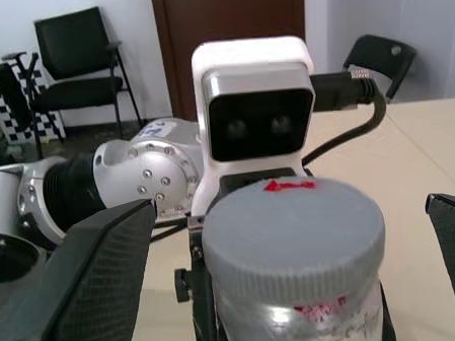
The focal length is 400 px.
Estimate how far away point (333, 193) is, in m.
0.11
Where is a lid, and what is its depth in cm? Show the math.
Pixel: (290, 241)
Endpoints: (203, 242), (384, 242)
Apparent span = 384 - 203 = 181 px
True span ≈ 4.3 cm
Depth = focal length · true span / apparent span = 400 · 4.3 / 181 = 9.5 cm
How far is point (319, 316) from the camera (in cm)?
8.7
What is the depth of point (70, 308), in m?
0.06
